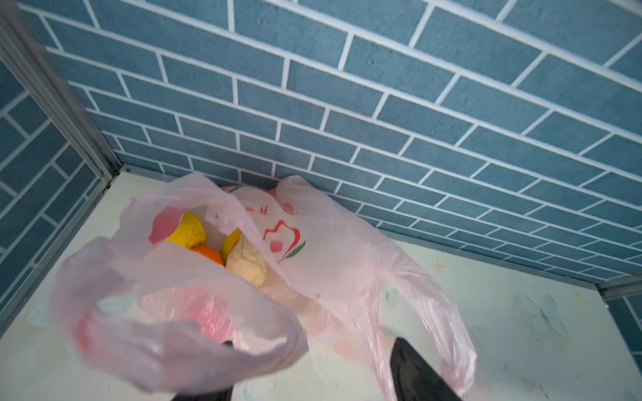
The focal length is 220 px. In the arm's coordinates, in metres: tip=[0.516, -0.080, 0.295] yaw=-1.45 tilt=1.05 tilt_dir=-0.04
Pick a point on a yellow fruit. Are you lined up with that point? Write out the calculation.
Yellow fruit: at (190, 236)
Spot straight below the gripper: (258, 365)
Offset right in the picture ≈ -0.119 m
Offset up in the picture ≈ 0.148 m
Picture right, in the arm's axes = (cos(yaw), sin(yaw)) = (cos(-1.45), sin(-1.45)) = (0.121, -0.993)
Picture up, in the arm's axes = (-sin(yaw), cos(yaw)) = (0.993, 0.121)
Move = offset right × picture right + offset up × picture up = -0.119 × (0.121, -0.993) + 0.148 × (0.993, 0.121) = (0.133, 0.136) m
Goal = tip + move = (0.516, -0.080) + (0.133, 0.136) = (0.649, 0.056) m
Length of the move = √(0.133² + 0.136²) = 0.190 m
Lined up (within 0.02 m)? 0.190 ≥ 0.02, so no
